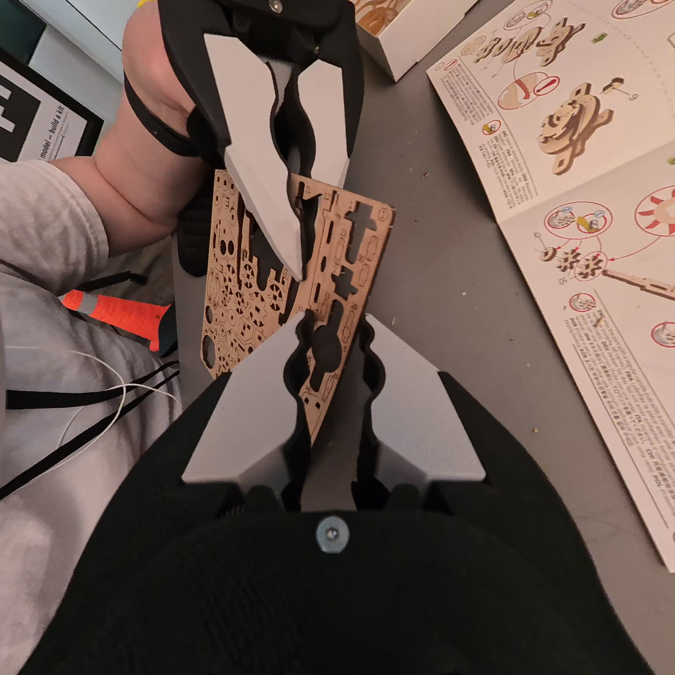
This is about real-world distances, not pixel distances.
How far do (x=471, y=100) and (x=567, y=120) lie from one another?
6.0cm

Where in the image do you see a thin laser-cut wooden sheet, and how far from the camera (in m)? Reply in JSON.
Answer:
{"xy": [378, 255], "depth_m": 0.113}

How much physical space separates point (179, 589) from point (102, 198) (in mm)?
371

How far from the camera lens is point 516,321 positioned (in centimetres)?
13.9

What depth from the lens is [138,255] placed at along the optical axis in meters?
2.32

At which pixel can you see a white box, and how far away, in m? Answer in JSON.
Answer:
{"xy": [402, 44], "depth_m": 0.203}

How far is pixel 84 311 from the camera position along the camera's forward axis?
4.640 ft

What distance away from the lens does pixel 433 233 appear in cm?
17.5

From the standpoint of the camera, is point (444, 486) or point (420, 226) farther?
point (420, 226)

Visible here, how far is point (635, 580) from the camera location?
10.0cm

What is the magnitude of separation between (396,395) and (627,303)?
11.2cm

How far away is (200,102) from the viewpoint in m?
0.12

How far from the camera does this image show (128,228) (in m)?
0.31

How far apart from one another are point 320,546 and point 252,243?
0.565 feet

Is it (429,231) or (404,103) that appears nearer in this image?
(429,231)

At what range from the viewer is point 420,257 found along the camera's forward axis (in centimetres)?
17.6

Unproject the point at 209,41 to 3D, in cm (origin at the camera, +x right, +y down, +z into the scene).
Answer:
(-5.1, -11.9, 11.4)

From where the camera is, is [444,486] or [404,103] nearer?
[444,486]

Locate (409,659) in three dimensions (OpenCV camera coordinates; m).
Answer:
(0.010, 0.043, 0.038)
